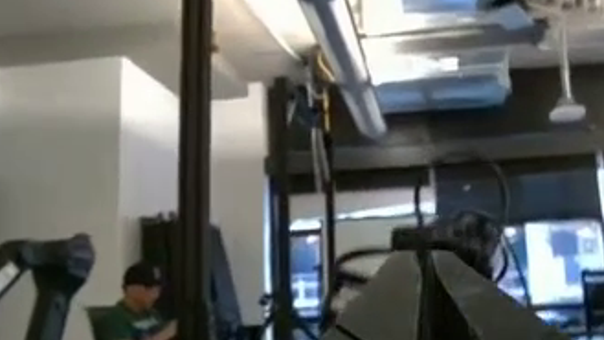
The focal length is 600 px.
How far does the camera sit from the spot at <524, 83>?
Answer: It's 14.8 feet away.
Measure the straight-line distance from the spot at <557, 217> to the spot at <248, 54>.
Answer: Estimated: 8.2 feet.
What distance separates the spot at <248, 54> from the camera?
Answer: Roughly 13.2 feet.
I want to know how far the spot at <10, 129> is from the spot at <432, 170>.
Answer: 9.7 feet or so.
